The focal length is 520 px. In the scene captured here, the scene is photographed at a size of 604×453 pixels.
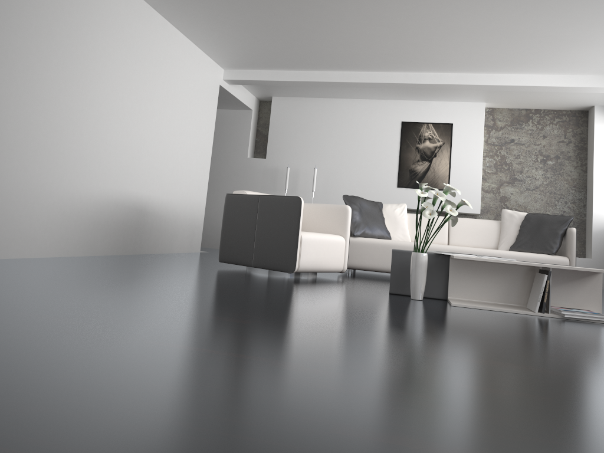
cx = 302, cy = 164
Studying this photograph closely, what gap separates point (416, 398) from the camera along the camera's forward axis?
4.11ft

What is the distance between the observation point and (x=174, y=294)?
264cm

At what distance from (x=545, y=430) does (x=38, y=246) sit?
12.4 ft

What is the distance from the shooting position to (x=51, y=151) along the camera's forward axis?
4.01 m

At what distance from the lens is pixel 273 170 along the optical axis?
8182 mm

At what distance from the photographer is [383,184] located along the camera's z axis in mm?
7754

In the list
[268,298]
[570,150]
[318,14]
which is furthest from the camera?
[570,150]

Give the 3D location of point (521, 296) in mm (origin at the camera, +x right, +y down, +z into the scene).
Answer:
(1470, 887, 3485)

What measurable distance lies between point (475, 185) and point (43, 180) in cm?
567

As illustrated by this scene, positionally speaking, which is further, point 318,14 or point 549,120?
point 549,120

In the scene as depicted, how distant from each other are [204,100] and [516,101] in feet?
14.3

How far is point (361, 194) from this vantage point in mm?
7806

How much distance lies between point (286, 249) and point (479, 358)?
2.47 metres

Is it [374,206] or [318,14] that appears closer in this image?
[318,14]

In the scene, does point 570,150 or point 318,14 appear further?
point 570,150

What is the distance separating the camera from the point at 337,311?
260 cm

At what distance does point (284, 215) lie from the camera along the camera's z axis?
13.8 ft

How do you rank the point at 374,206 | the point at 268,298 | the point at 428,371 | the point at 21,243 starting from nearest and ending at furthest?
the point at 428,371, the point at 268,298, the point at 21,243, the point at 374,206

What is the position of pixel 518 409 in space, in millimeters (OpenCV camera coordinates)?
(519, 587, 1244)

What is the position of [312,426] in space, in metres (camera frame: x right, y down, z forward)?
(0.02, 0.51, 1.01)

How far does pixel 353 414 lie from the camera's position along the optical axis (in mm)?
1098

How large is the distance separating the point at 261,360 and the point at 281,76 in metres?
5.76

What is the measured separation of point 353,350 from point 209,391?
27.3 inches
